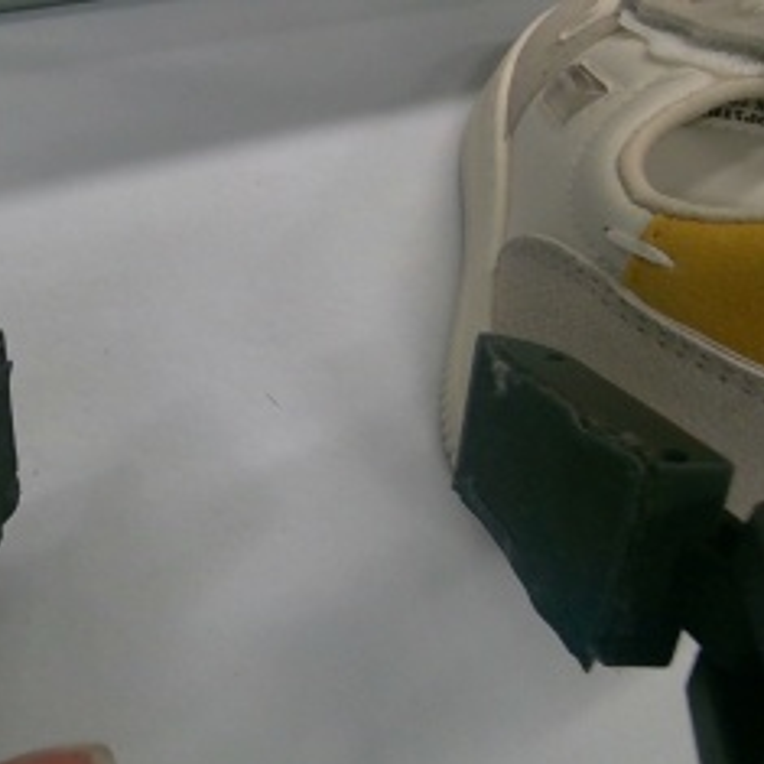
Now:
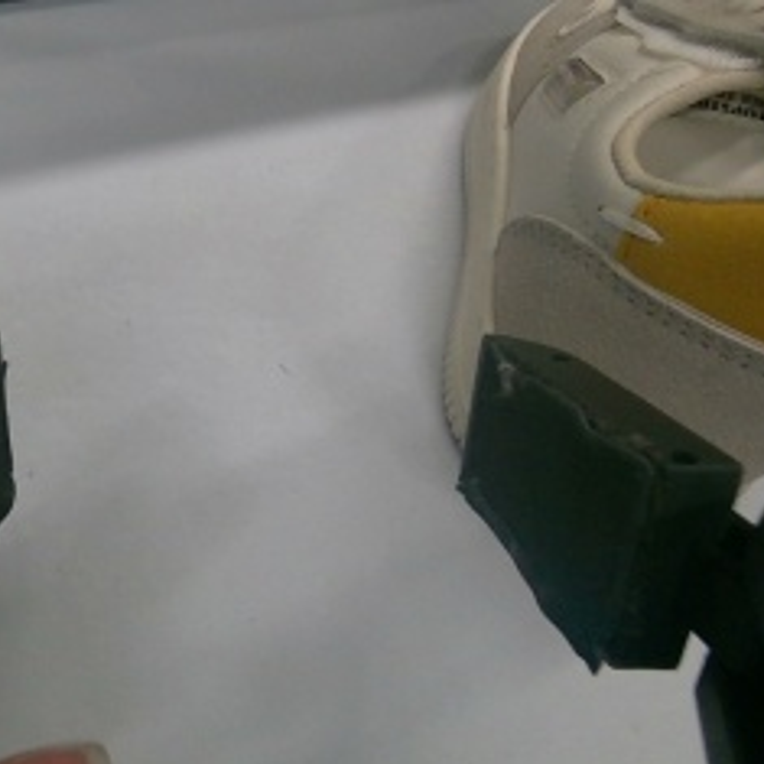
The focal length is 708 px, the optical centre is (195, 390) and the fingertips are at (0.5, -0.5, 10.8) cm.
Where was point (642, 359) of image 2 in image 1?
[654, 392]
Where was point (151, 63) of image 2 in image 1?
[134, 77]
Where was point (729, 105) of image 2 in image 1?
[743, 113]
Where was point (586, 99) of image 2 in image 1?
[589, 109]
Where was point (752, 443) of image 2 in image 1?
out of view
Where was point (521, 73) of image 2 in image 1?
[520, 81]
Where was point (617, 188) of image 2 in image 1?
[624, 207]
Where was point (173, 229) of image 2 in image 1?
[157, 248]
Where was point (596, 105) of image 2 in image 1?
[600, 116]
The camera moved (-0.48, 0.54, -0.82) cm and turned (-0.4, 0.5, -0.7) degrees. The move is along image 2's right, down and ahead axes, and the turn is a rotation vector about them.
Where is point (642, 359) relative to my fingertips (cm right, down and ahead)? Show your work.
Same point in image 1: (654, 392)
Lens distortion: small
With the camera's turn undone = (654, 392) rotated by (0.4, -0.5, 0.7) degrees = (645, 393)
Parallax in y = 393 - 359 = 34 px
Pixels from centre = 393 - 390 = 3 px
Depth = (focal length * move down - pixels from centre * move ahead) / parallax = (708 * 0.54 - 3 * (-0.82)) / 34 = (382.32 - (-2.46)) / 34 = 384.78 / 34 = 11.3 cm
Right of the camera = (x - centre x) * depth / focal length = (642 - 195) * 11.3 / 708 = 7.1 cm
Down from the camera = (y - centre y) * depth / focal length = (359 - 390) * 11.3 / 708 = -0.5 cm
Offset = (right, down, depth) - fingertips = (7.1, -0.5, 11.3) - (0.5, -0.5, 10.8) = (6.6, 0.0, 0.5) cm
Between the fingers? no
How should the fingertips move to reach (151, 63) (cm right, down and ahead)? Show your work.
Same point in image 1: (134, 77)
Lens distortion: small
With the camera's turn undone = (134, 77) rotated by (0.4, -0.5, 0.7) degrees = (131, 70)
Parallax in x = 131 - 151 = -20 px
Pixels from centre = 131 - 195 = -64 px
Depth = (focal length * move right - pixels from centre * move ahead) / parallax = (708 * (-0.48) - (-64) * (-0.82)) / (-20) = (-339.84 - 52.48) / (-20) = -392.32 / (-20) = 19.6 cm
Right of the camera = (x - centre x) * depth / focal length = (151 - 195) * 19.6 / 708 = -1.2 cm
Down from the camera = (y - centre y) * depth / focal length = (63 - 390) * 19.6 / 708 = -9.1 cm
Offset = (right, down, depth) - fingertips = (-1.2, -9.1, 19.6) - (0.5, -0.5, 10.8) = (-1.7, -8.6, 8.8) cm
Between the fingers? no
